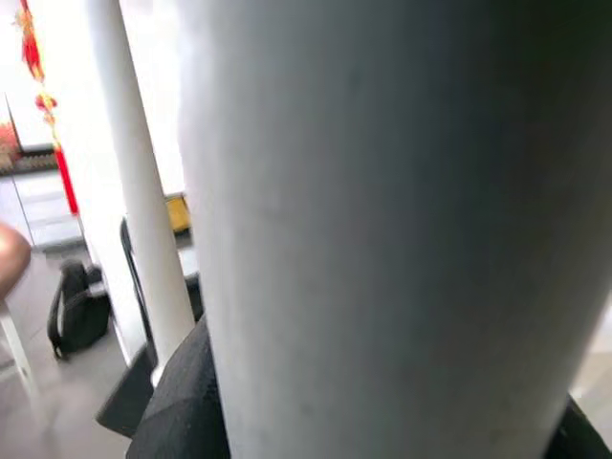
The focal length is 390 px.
**Question:** At what distance from the camera does the leg located at 382,230 appear? A rough figure will do.
**Answer:** 5 cm

**Question:** Depth estimate for the spot at pixel 591,270, please. A rough figure will do.
**Answer:** 5 cm

**Question:** depth from camera for the spot at pixel 170,379
A rough figure will do.
**Answer:** 7 cm

**Question:** Depth to the spot at pixel 185,388, please. A rough figure will do.
**Answer:** 6 cm

**Question:** how far is the leg located at 382,230 from the spot at pixel 165,394 in real life
A rough figure will do.
**Answer:** 5 cm

**Question:** How far from the camera would you say the spot at pixel 533,64 is? A rough figure will do.
**Answer:** 4 cm

**Question:** In the actual world, the spot at pixel 591,270 is how far from the spot at pixel 226,340? A rough figure will do.
**Answer:** 5 cm

**Question:** How far from the camera would you say the spot at pixel 559,344 is? A rough figure will do.
**Answer:** 6 cm

